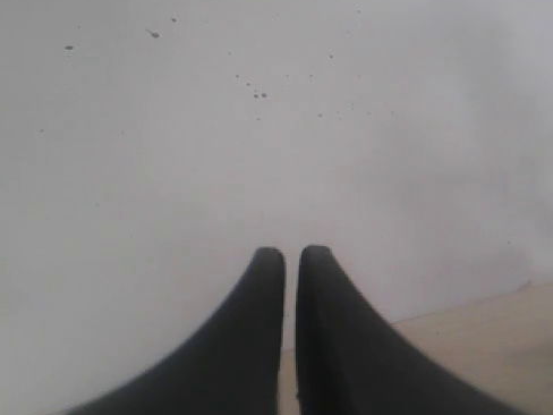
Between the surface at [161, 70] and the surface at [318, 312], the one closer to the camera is the surface at [318, 312].
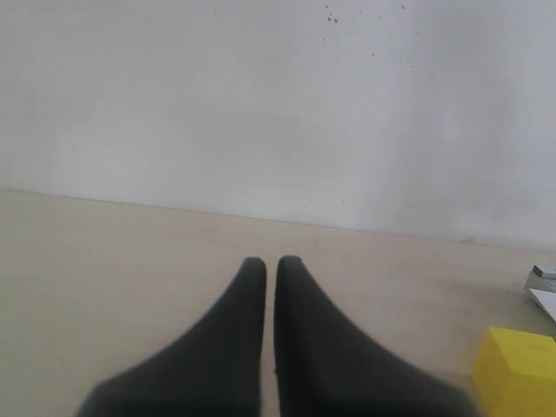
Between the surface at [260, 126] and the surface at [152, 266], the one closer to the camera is the surface at [152, 266].
